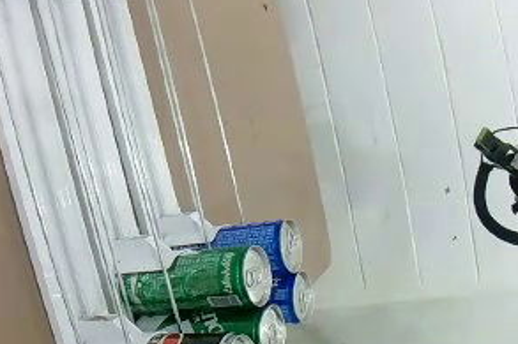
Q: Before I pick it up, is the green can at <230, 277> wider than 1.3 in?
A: Yep.
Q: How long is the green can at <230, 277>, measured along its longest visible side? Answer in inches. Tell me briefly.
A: 5.1 in end to end.
